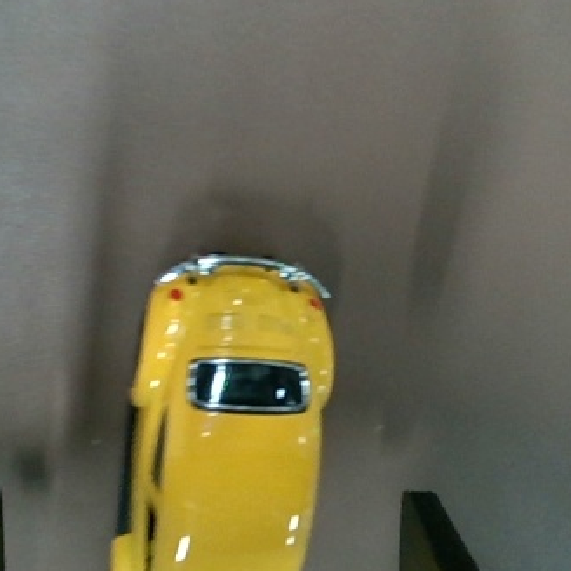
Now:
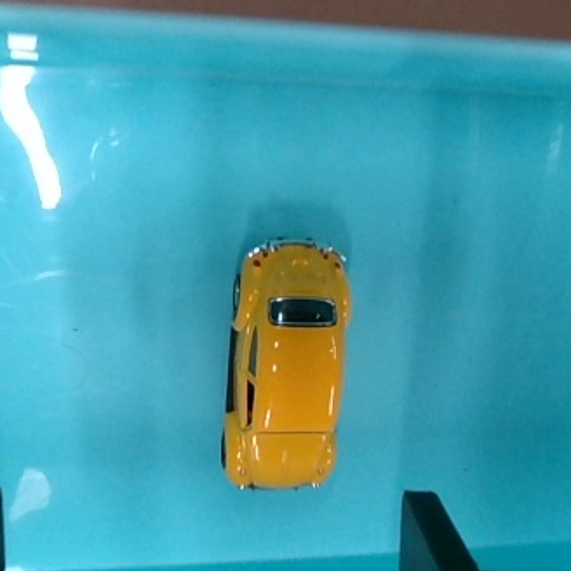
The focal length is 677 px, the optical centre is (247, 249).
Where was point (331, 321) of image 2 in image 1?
moved
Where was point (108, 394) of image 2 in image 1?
out of view
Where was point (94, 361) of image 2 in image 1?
out of view
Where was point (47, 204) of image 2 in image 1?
out of view
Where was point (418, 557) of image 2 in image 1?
on the gripper
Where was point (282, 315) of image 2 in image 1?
moved
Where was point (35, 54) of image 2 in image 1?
out of view
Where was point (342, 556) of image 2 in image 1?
out of view
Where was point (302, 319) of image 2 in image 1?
moved
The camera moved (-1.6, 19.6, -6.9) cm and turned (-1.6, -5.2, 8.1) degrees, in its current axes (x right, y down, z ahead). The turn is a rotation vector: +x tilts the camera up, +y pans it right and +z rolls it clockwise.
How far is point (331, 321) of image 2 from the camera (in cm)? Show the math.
Same point in image 1: it moved, so can't triangulate
Depth by eye ~ 25.0 cm
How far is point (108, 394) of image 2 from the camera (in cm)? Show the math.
Same point in image 1: out of view, so can't triangulate
Depth by eye ~ 28.3 cm
